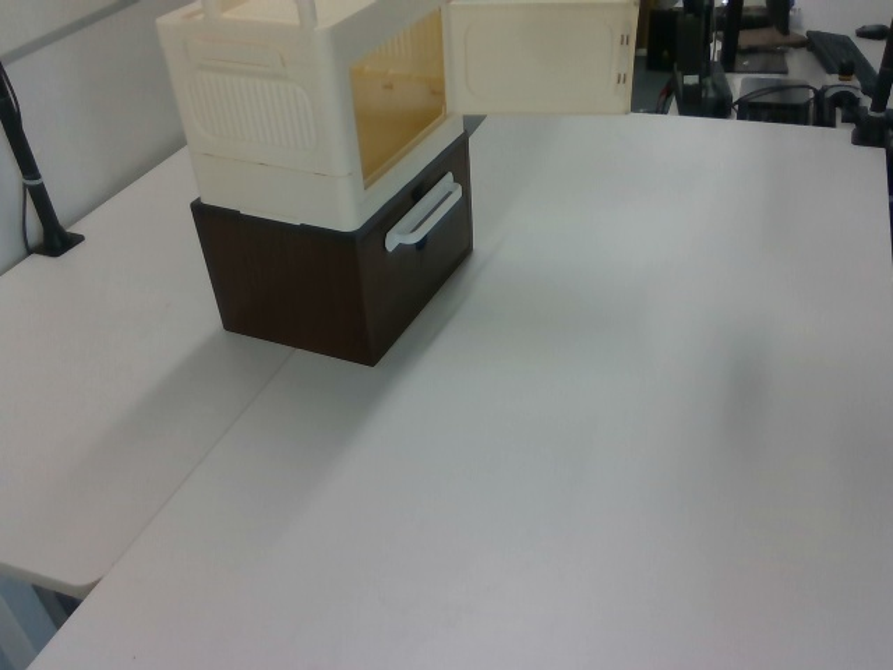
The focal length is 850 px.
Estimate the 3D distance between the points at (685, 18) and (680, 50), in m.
0.033
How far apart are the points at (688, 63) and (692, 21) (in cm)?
4.4
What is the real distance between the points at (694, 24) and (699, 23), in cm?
0.6
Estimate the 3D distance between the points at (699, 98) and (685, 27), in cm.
9.0
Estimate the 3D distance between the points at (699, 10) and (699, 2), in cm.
0.9
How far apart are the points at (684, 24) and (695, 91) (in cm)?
8.1
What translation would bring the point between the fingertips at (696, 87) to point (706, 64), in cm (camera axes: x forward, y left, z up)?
2.3, -1.9, 3.4
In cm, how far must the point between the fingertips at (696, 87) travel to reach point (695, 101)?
5.0
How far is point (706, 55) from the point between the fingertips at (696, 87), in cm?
5.0
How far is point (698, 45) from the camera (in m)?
0.921
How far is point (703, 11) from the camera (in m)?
0.943
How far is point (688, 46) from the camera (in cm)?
92.6
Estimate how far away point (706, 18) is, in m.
0.949
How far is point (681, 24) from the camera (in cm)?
91.7
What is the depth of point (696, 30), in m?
0.915
